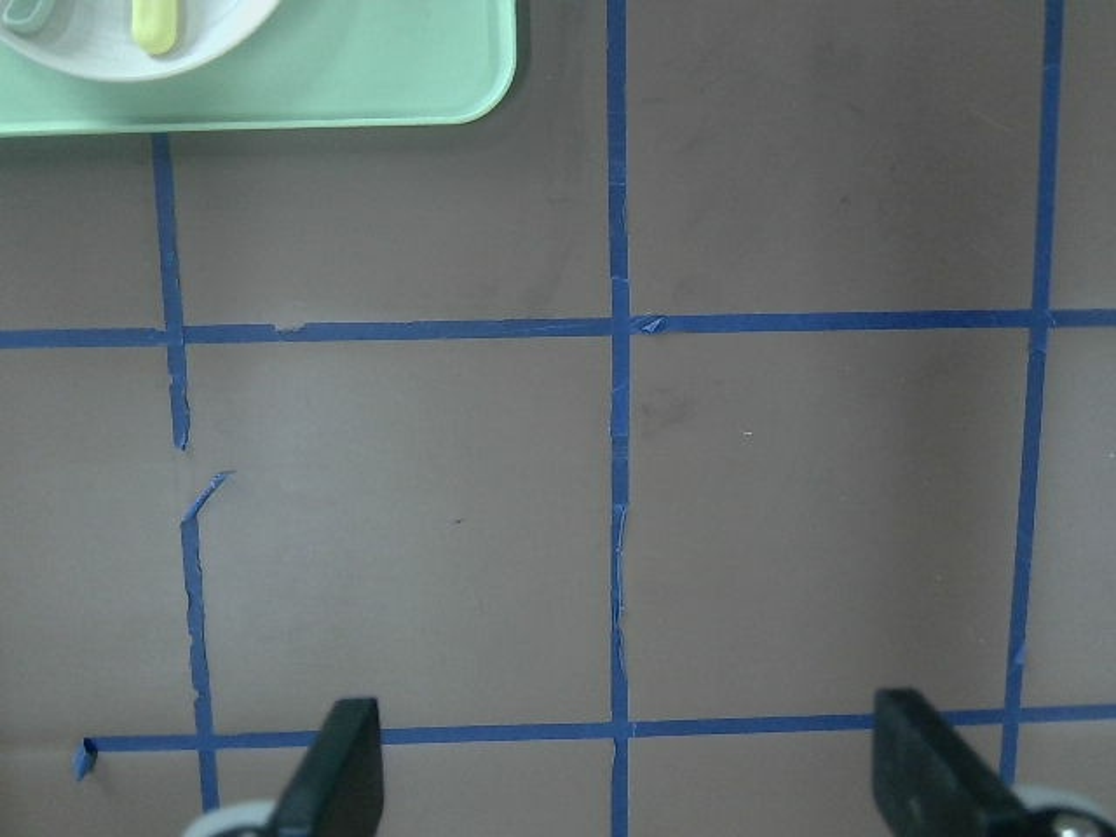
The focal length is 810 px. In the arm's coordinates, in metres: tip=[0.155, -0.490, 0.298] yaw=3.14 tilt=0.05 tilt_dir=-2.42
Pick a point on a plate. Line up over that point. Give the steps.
Plate: at (82, 42)
Where the gripper would land: (568, 483)
Offset right in the image ≈ -0.246 m
Offset up in the image ≈ 0.242 m
Image right, in the arm's axes = (cos(yaw), sin(yaw)) = (cos(3.14), sin(3.14)) = (-1.000, 0.002)
Image up, in the arm's axes = (-sin(yaw), cos(yaw)) = (-0.002, -1.000)
Move = offset right * image right + offset up * image up = -0.246 * (-1.000, 0.002) + 0.242 * (-0.002, -1.000) = (0.246, -0.242) m
New position = tip + move = (0.155, -0.490) + (0.246, -0.242) = (0.401, -0.732) m
Length of the move = sqrt(0.246^2 + (-0.242)^2) = 0.345 m
Lined up before moving (within 0.02 m)? 0.345 >= 0.02, so no
